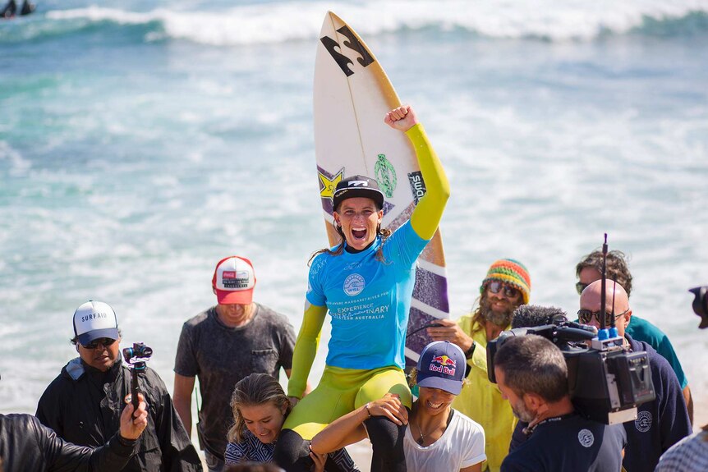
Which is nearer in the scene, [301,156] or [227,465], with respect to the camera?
[227,465]

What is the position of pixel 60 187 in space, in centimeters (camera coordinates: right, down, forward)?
(-417, -69, 2503)

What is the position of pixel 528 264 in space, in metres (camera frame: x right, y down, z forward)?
(2.07, 0.34, 20.91)

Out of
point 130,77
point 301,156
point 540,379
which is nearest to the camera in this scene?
point 540,379

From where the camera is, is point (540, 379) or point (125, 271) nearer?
point (540, 379)

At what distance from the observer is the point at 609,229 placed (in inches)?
883

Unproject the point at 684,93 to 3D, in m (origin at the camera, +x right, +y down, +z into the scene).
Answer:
(6.32, -2.72, 33.66)

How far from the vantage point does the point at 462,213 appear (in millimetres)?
24234

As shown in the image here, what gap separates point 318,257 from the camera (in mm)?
8750

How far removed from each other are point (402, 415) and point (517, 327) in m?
0.64

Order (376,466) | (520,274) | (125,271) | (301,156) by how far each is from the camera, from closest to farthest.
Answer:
1. (376,466)
2. (520,274)
3. (125,271)
4. (301,156)

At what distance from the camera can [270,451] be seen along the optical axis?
26.9 feet

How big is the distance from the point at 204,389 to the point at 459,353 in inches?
102

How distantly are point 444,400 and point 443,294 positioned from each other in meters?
2.96

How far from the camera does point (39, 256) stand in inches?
820

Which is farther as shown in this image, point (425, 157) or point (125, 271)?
point (125, 271)

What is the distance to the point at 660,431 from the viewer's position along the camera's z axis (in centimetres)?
793

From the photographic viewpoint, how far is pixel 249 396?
8109 millimetres

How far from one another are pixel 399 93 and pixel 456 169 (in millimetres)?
6778

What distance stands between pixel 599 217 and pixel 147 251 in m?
6.06

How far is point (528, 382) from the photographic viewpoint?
20.5 feet

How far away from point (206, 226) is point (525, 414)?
16.9 m

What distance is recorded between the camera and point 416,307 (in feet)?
35.5
